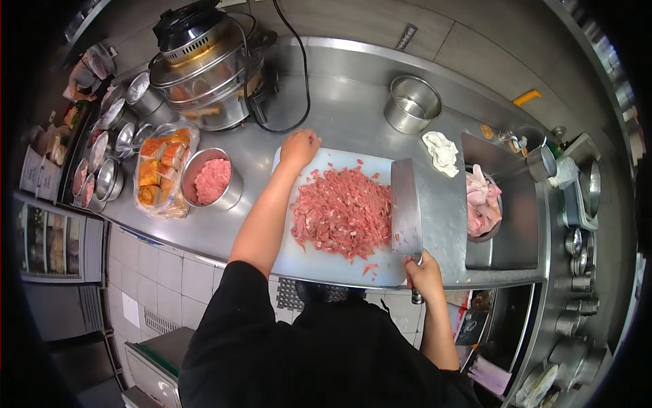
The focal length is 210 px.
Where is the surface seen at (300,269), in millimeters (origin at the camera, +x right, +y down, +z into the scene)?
(-83, 155, 493)

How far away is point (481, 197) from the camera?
0.830 metres

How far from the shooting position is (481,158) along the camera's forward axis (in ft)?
2.938

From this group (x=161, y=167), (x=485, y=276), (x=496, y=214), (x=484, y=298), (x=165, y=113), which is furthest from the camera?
(x=484, y=298)

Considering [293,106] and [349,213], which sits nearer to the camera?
[349,213]

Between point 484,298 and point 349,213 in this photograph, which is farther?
point 484,298

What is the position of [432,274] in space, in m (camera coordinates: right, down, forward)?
(0.202, 0.138, 0.377)

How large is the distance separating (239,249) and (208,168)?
297mm

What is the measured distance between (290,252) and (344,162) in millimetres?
273

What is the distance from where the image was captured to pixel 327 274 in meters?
0.494

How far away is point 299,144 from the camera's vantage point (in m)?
0.449

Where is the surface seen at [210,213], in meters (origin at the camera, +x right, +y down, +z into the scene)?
(-0.357, 0.021, 0.528)

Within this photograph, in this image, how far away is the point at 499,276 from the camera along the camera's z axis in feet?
1.844

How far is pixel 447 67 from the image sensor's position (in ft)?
1.765

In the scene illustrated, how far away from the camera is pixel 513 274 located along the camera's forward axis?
0.570 meters

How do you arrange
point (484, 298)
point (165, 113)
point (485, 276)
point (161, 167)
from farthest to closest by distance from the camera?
point (484, 298), point (165, 113), point (485, 276), point (161, 167)

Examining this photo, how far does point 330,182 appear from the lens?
0.533 metres

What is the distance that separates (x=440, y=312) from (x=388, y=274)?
18.7 centimetres

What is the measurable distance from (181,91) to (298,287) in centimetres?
126.8

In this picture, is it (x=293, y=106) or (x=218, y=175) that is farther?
(x=293, y=106)

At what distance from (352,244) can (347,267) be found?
0.194ft

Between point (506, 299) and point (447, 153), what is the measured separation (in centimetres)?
151.2

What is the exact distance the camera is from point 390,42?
19.35 inches
